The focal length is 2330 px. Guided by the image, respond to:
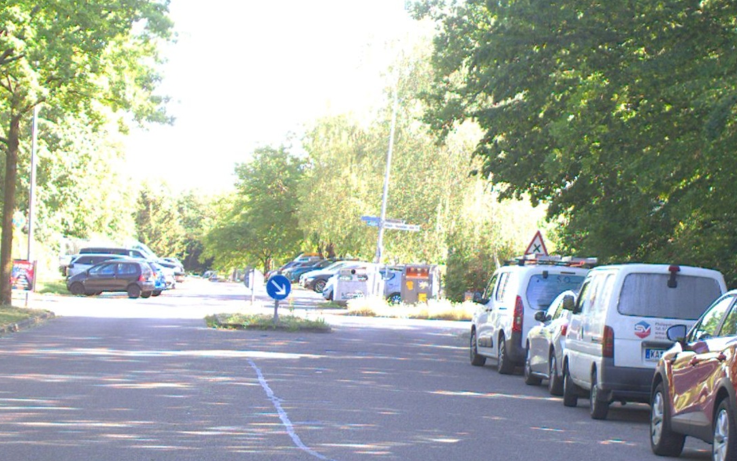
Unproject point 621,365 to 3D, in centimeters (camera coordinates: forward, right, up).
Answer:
(2599, 282, -149)

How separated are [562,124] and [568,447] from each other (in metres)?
26.2

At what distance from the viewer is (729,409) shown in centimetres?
1899

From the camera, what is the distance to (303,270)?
54106 millimetres

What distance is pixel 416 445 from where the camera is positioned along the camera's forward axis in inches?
789

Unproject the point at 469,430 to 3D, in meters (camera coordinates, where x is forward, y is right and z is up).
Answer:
(22.41, 0.98, -1.90)

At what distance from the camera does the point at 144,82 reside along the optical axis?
193 ft

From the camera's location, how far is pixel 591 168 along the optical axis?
46406 millimetres

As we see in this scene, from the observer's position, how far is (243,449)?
1911 cm

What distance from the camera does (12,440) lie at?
19.5 meters

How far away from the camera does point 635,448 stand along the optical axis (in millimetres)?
21639

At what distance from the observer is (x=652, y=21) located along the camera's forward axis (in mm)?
35707

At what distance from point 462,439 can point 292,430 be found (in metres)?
1.54

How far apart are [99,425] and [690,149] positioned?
14.9m

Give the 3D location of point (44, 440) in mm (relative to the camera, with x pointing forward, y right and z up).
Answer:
(19643, -2741, -1765)

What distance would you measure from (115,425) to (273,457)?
3.48 m

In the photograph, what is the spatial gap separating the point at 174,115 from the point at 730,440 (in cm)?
4237
